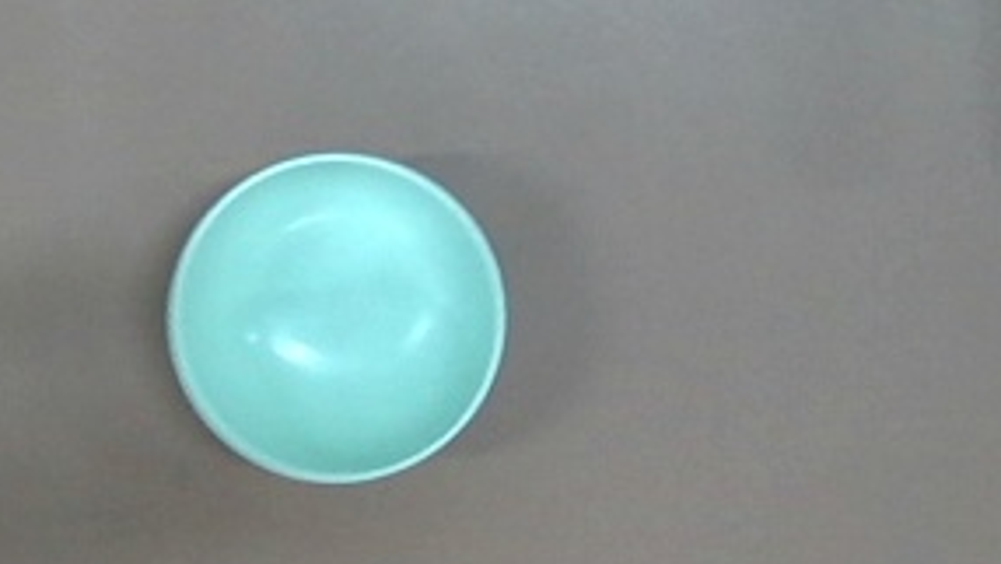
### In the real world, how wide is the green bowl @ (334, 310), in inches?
Just about 5.5 inches.

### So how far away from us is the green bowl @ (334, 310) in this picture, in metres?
Estimated at 0.581 metres.

